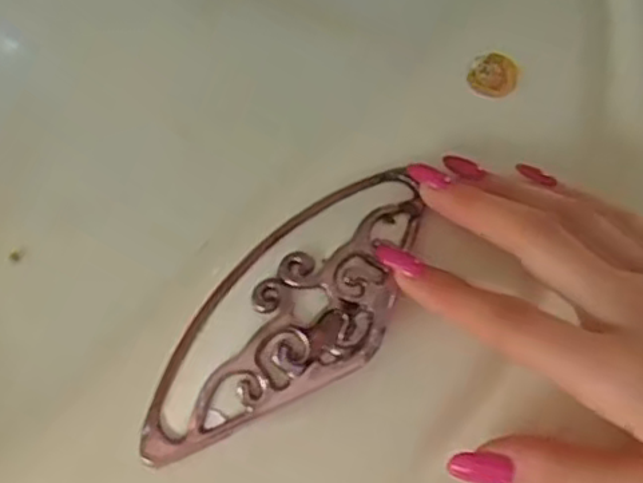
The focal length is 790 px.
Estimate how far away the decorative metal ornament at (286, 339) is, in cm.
25.4
